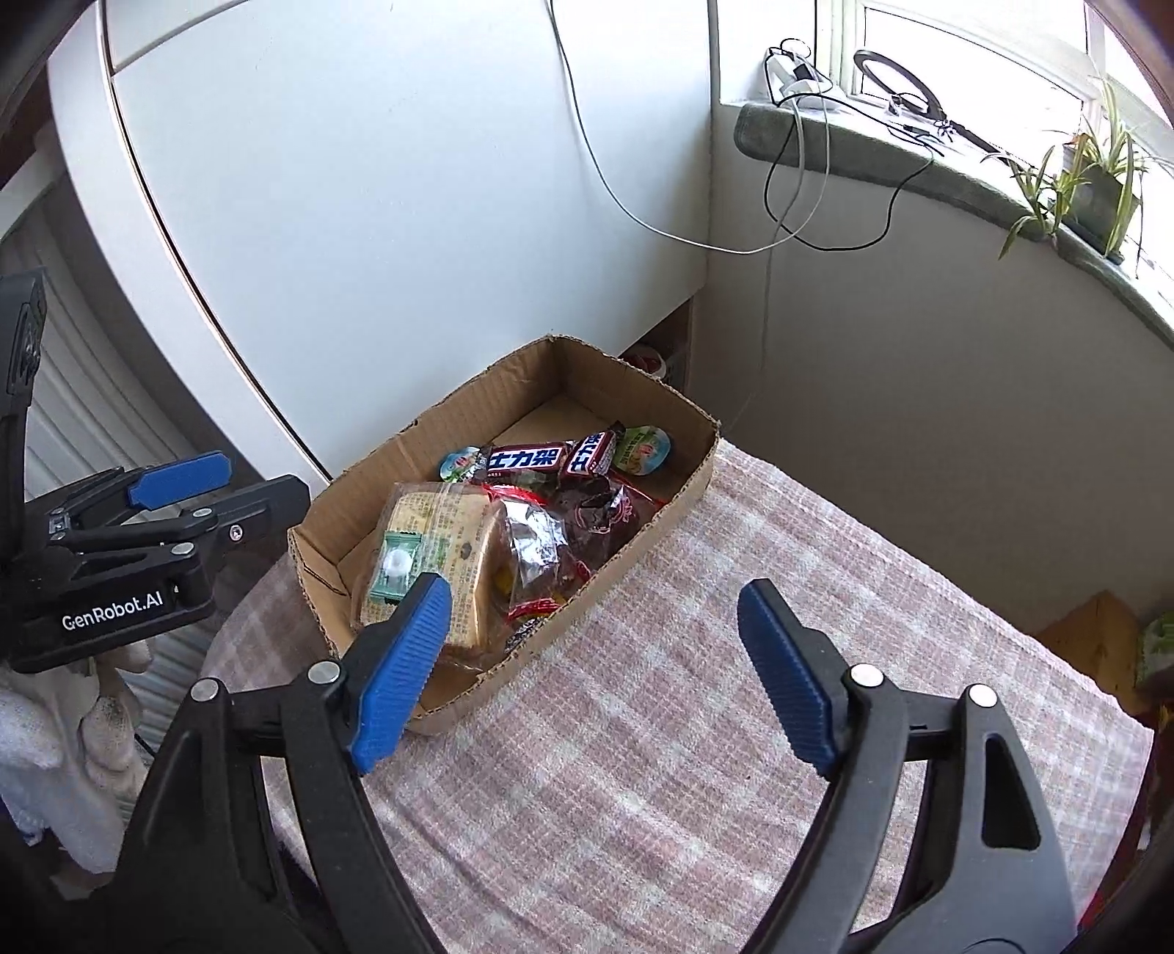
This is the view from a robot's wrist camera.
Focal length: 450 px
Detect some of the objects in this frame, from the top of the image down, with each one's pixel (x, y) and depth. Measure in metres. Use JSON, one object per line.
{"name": "brown cardboard box", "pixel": [549, 388], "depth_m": 0.379}
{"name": "brown chocolate bar", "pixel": [503, 461], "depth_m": 0.321}
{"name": "packaged bread", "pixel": [456, 532], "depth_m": 0.264}
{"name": "clear red snack package", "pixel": [544, 573], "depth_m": 0.251}

